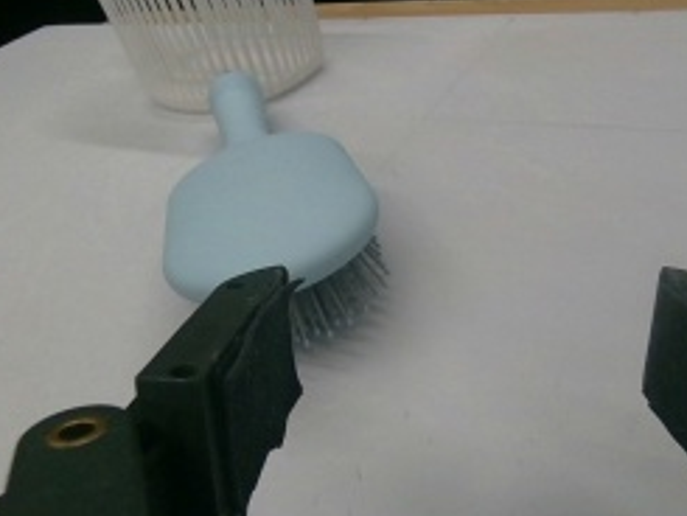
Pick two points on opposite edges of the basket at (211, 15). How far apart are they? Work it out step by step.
True span ≈ 11.5 cm
Edge pixels: (119, 35), (318, 35)
Apparent span = 318 - 119 = 199 px
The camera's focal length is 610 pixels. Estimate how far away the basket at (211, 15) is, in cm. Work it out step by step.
Depth = focal length * true span / apparent span = 610 * 11.5 / 199 = 35.3 cm
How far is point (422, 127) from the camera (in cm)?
31.1
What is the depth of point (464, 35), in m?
0.40
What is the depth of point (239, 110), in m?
0.29
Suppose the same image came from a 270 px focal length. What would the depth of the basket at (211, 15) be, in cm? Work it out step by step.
Depth = focal length * true span / apparent span = 270 * 11.5 / 199 = 15.6 cm
